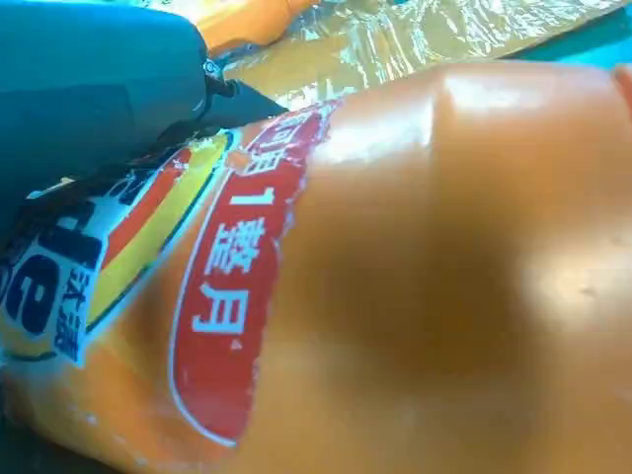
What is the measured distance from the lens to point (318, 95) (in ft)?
1.01

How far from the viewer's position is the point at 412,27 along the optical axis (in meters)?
0.33

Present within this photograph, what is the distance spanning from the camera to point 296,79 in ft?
1.11

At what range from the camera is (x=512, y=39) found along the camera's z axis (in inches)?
10.77

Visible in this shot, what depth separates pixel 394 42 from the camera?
322 millimetres

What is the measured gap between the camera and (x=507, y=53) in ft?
0.87

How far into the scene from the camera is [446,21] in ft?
1.05
